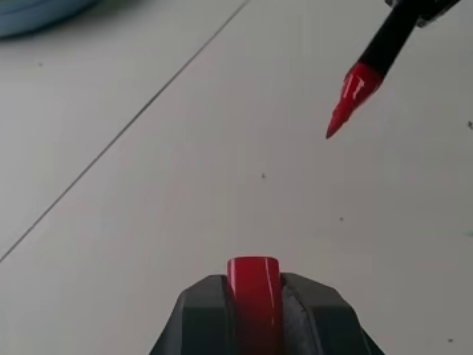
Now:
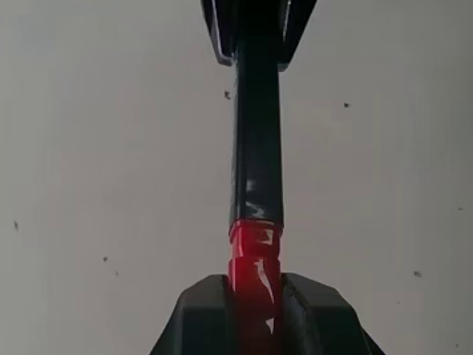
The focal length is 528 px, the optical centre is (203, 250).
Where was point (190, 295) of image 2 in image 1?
on the gripper
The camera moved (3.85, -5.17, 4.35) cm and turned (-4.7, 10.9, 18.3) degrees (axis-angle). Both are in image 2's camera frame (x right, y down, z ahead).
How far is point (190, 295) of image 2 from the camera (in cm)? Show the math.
Same point in image 1: it moves with the camera, so can't triangulate
Estimated depth: about 8.4 cm
